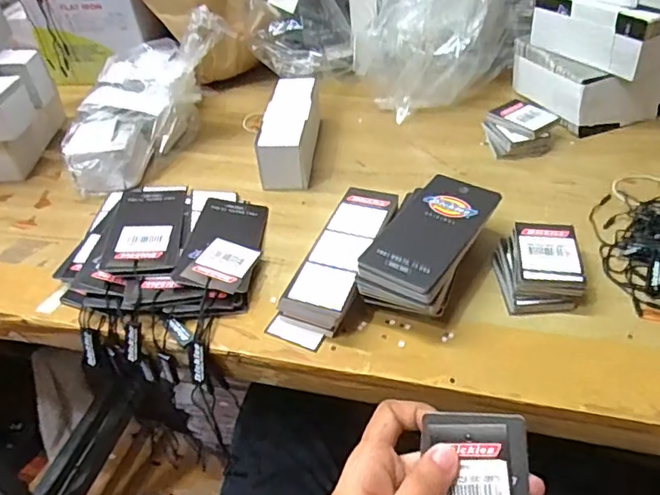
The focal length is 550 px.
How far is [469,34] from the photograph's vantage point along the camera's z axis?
19.29 inches

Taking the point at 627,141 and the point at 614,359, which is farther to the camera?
the point at 627,141

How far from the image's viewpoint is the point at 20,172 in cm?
50.0

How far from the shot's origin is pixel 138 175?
47.9cm

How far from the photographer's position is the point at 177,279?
359 millimetres

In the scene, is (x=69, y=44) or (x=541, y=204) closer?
(x=541, y=204)

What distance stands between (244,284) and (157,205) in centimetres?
11.7

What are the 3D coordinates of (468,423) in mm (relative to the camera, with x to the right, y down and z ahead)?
(69, 88, 274)

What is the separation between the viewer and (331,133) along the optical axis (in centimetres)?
52.5

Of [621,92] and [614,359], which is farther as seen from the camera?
[621,92]

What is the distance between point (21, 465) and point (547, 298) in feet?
4.269

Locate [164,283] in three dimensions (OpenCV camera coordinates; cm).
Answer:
(-10.8, 2.3, 35.8)

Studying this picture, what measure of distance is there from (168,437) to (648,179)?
0.898m

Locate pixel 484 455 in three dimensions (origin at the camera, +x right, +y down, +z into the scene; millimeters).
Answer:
(74, 100, 264)

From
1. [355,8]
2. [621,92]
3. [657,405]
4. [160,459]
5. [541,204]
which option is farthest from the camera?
[160,459]

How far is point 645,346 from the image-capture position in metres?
0.319

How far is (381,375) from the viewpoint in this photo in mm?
314

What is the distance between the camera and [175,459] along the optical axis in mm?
994

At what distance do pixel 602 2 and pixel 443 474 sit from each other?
40.9cm

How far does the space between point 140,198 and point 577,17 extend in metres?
0.401

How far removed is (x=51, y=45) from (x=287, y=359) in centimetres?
49.6

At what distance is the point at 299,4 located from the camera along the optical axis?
0.597 meters

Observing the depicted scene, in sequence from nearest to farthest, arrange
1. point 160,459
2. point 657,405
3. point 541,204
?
point 657,405, point 541,204, point 160,459
